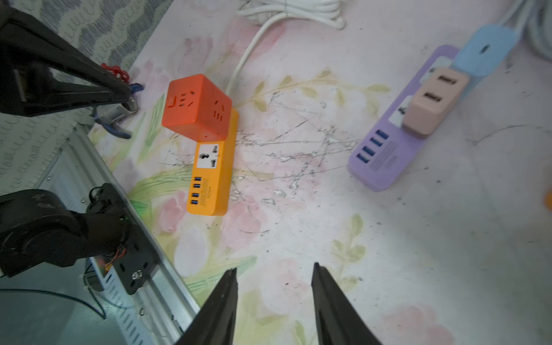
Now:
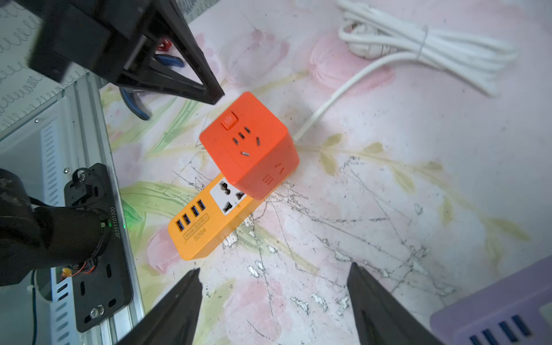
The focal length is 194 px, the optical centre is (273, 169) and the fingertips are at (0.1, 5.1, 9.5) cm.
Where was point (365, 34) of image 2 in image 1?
[251, 8]
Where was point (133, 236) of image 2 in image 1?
[146, 219]
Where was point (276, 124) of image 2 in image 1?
[197, 82]
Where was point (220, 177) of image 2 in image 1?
[197, 151]
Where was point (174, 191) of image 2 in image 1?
[165, 175]
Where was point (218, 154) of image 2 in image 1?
[172, 124]
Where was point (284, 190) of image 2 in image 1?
[237, 136]
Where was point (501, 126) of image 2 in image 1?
[353, 40]
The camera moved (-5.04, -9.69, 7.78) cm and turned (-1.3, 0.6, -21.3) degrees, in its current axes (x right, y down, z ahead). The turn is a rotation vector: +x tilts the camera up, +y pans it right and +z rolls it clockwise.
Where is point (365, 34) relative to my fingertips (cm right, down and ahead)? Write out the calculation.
Same point in image 1: (251, 8)
Lens distortion: small, but non-square pixels can throw off triangulation
Depth ≈ 23.1 cm
Right of the camera ≈ 11.1 cm
Down from the camera ≈ -15.0 cm
Offset = (right, down, depth) − fingertips = (11.1, -15.0, 23.1) − (0.1, 5.1, 9.5) = (11.0, -20.1, 13.6) cm
If I closed now, would that point be between the fingertips? no
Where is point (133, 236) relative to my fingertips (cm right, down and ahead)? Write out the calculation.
Same point in image 1: (146, 219)
Lens distortion: small
Corrected for the turn = (146, 219) rotated by (1.3, -0.6, 21.3) degrees = (135, 165)
Parallax in y = 165 − 236 = -71 px
Pixels from centre = 165 − 169 = -4 px
Depth = (focal length × move down − pixels from centre × move ahead) ÷ parallax = (194 × (-9.69) − (-4) × 7.78) ÷ (-71) = (-1879.86 − (-31.12)) ÷ (-71) = -1848.74 ÷ (-71) = 26.0 cm
Right of the camera ≈ -18.8 cm
Down from the camera ≈ 8.5 cm
Offset = (right, down, depth) − fingertips = (-18.8, 8.5, 26.0) − (0.1, 5.1, 9.5) = (-18.9, 3.4, 16.5) cm
If I closed now, would that point be between the fingertips? no
